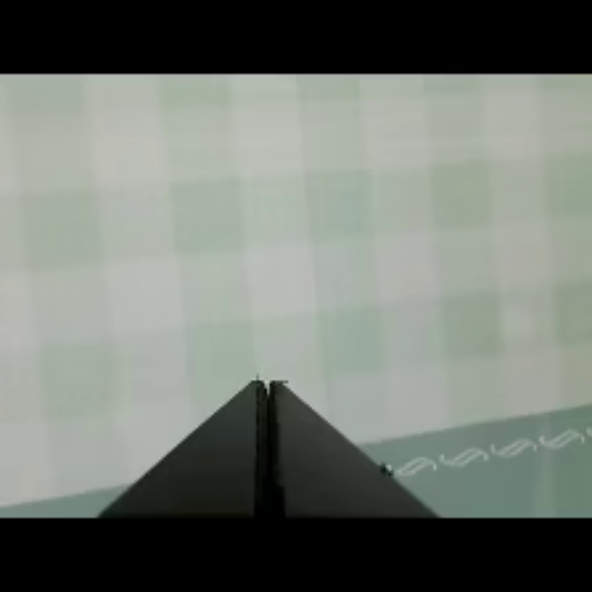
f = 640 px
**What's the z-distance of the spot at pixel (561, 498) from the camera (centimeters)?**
41.5

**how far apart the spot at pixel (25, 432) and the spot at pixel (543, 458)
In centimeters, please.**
31.9

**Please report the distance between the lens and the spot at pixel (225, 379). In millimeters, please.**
366

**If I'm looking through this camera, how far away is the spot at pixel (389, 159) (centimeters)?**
38.6

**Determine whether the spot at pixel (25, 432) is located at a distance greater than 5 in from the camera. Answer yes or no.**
Yes

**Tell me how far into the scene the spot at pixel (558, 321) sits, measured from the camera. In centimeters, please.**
41.7

